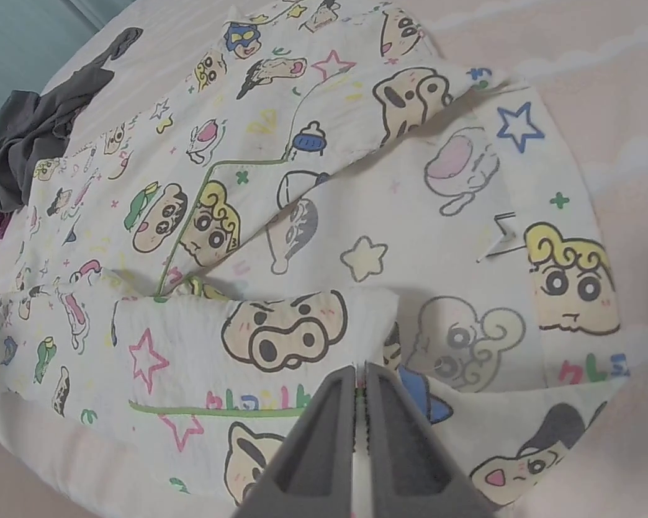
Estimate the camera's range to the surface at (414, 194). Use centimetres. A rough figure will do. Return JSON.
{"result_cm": 14}
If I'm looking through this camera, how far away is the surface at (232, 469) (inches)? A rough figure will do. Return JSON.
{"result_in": 5}
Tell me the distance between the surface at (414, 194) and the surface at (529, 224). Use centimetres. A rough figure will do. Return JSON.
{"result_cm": 5}
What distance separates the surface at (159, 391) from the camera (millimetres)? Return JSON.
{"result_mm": 153}
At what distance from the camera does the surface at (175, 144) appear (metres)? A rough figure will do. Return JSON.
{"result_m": 0.27}
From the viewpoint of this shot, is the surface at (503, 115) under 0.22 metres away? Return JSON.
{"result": true}
